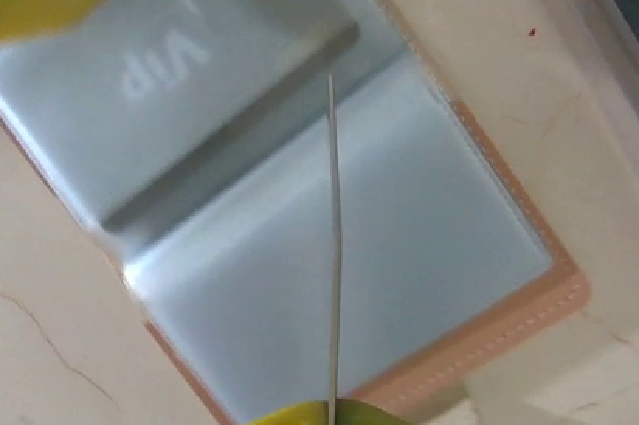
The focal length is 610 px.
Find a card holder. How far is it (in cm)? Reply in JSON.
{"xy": [168, 115], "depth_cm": 15.2}
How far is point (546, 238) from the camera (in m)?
0.151
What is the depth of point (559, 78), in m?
0.144
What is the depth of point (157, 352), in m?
0.178
